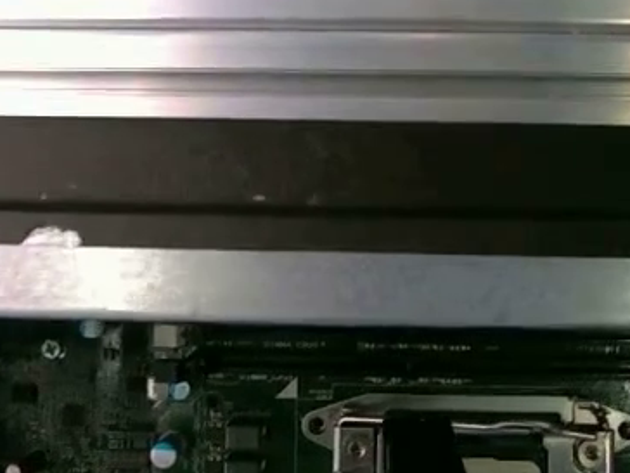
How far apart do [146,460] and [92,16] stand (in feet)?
0.488

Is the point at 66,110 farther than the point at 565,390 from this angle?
Yes

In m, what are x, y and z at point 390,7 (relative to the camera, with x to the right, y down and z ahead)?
(0.026, -0.080, 0.233)

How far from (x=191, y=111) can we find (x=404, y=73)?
0.076 meters

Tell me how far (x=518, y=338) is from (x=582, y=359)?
0.066ft

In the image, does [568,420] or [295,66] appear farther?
[295,66]

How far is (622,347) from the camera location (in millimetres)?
199

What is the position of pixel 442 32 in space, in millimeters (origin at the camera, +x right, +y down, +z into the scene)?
(45, -71, 233)

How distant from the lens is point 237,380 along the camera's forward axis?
0.217m

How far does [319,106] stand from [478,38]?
0.061 metres

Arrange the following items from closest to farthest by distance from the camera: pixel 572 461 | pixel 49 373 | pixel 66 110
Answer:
1. pixel 572 461
2. pixel 49 373
3. pixel 66 110

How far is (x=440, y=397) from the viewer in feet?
0.686

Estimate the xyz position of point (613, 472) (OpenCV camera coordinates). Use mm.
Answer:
(90, 71, 205)

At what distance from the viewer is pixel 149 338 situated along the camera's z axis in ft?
0.702

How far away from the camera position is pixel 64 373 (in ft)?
0.729

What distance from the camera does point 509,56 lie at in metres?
0.230

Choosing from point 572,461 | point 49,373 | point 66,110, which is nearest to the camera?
point 572,461

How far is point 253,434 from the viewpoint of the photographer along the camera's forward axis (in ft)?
0.693

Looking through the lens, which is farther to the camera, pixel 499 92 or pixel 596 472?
pixel 499 92

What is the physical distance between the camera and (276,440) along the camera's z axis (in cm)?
21.6

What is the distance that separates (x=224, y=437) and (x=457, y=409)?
0.071 m

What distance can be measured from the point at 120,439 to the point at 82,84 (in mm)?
120

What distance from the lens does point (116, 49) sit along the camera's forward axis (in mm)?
243
